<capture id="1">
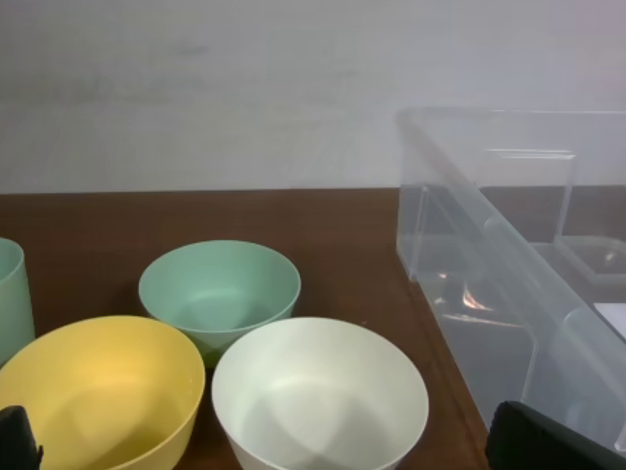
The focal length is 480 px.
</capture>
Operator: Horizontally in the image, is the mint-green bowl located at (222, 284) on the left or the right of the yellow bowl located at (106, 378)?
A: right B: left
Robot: A: right
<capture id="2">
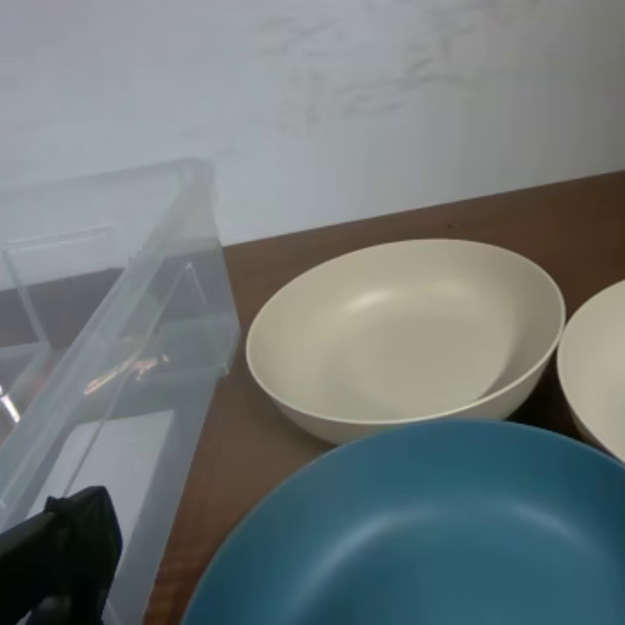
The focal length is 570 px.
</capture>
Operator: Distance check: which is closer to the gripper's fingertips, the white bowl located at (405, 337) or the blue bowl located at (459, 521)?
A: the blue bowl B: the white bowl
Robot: A: the blue bowl
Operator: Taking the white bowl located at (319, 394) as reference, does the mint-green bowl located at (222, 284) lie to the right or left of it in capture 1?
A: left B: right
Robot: A: left
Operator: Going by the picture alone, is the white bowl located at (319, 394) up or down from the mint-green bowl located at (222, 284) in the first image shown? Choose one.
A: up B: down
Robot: B: down
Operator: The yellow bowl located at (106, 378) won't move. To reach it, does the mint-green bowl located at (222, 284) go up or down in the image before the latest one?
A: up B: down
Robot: B: down
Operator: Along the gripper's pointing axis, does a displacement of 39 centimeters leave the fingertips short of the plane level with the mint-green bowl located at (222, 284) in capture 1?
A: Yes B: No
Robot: B: No
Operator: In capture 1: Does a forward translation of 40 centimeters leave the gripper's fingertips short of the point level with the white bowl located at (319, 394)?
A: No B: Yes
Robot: A: No
